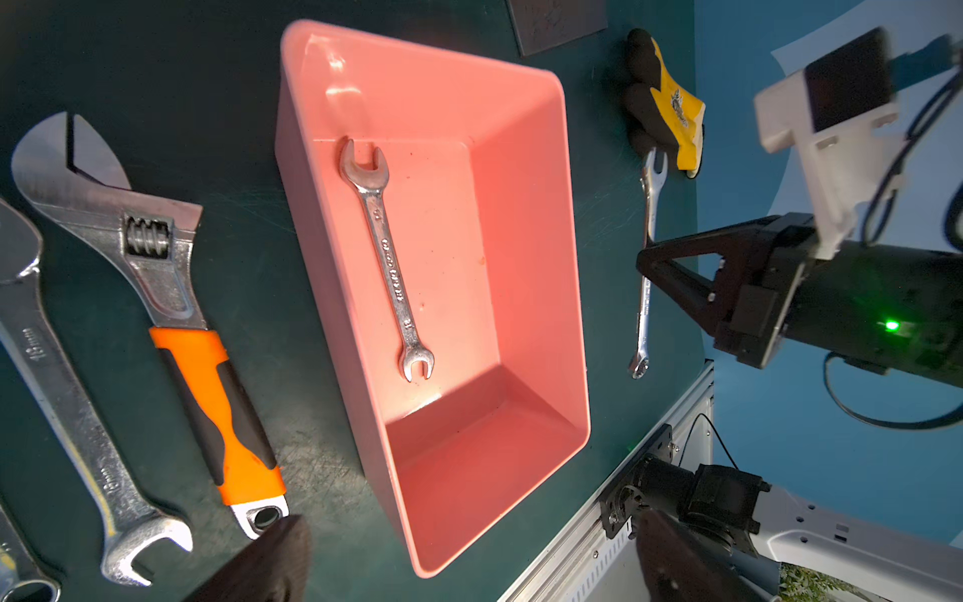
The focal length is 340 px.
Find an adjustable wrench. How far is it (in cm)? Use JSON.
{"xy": [138, 229], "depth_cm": 14.7}
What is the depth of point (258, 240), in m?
0.18
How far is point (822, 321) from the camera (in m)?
0.19
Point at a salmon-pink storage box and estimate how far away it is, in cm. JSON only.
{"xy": [463, 437], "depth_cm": 27.8}
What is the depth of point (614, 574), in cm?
48.3
